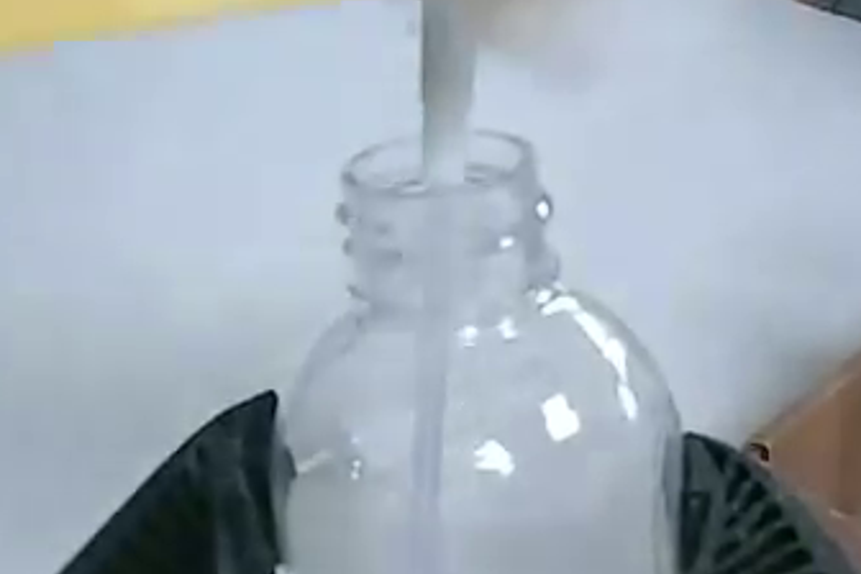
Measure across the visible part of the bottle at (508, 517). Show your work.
Real size ≈ 4.2 cm
Opposite edges: (283, 517), (675, 517)
Size in pixels = 675 − 283 = 392 px
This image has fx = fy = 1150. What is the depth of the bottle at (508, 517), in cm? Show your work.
Depth = focal length × real size / size in pixels = 1150 × 4.2 / 392 = 12.3 cm
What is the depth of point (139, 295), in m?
0.397
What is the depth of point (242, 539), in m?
0.118
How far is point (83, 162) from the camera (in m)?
0.473
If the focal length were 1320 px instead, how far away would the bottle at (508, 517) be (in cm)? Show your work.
Depth = focal length × real size / size in pixels = 1320 × 4.2 / 392 = 14.1 cm
